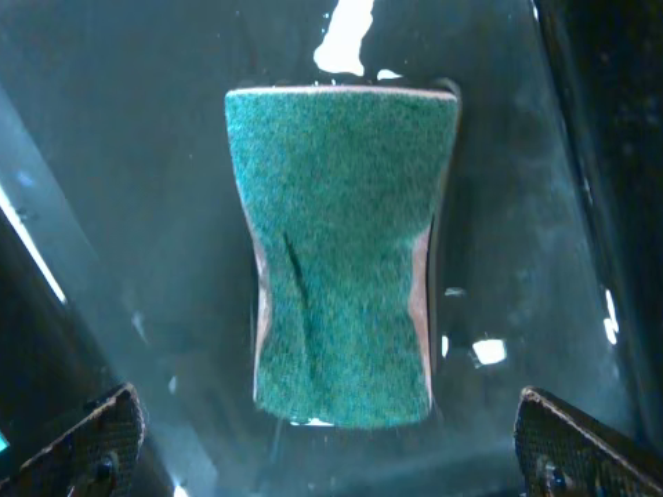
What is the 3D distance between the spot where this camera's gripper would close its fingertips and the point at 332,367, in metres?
0.028

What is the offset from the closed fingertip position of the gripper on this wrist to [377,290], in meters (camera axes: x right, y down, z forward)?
(0.013, -0.023, 0.022)

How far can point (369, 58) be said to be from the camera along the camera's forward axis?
125mm

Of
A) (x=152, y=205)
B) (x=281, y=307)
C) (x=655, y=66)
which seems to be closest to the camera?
(x=655, y=66)

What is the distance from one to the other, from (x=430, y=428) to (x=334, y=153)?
10.9cm

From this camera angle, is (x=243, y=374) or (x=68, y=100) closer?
(x=68, y=100)

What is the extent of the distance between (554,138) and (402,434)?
11.1 centimetres

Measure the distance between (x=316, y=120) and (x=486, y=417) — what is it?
12.0cm

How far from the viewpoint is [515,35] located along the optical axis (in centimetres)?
12.1

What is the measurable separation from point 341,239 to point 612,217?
0.249 feet

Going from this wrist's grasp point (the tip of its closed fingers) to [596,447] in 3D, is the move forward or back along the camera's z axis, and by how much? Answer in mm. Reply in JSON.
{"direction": "back", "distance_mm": 26}

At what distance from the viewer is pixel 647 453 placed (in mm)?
66

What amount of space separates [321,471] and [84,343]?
0.098 meters

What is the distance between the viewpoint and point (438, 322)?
0.149 meters

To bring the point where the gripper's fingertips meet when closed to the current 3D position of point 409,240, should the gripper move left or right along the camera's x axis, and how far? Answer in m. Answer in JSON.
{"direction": "right", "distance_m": 0.021}

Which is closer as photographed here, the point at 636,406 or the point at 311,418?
the point at 311,418

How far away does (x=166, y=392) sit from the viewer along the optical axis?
6.39 inches

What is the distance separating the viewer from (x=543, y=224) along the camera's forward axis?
0.136 metres

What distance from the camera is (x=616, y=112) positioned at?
0.107 m

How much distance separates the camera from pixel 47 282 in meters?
0.150

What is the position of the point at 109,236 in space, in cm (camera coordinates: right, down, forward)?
(-7.3, -0.4, 14.6)

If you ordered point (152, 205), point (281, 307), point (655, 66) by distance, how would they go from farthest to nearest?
point (152, 205), point (281, 307), point (655, 66)

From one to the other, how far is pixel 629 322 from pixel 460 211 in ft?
0.203

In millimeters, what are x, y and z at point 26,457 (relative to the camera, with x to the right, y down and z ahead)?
(-43, 29, 62)

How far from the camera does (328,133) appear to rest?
106 millimetres

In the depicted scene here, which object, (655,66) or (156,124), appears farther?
(156,124)

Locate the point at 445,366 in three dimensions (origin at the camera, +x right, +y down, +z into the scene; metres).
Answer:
(0.039, 0.040, 0.153)
